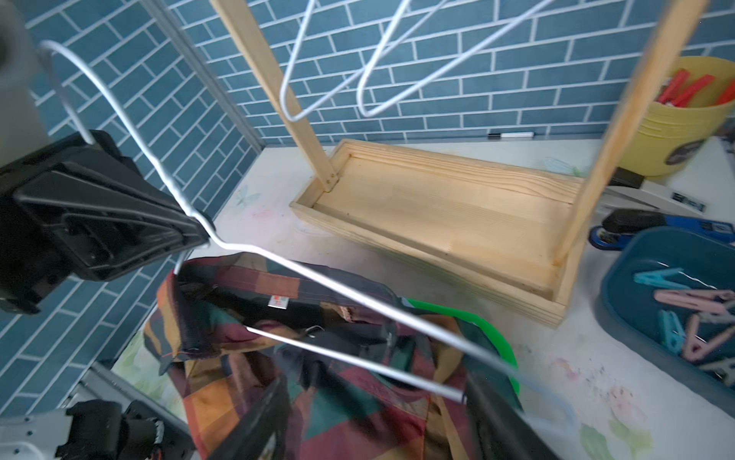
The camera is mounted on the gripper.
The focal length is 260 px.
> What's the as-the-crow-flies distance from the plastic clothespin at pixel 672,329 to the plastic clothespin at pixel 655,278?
63 millimeters
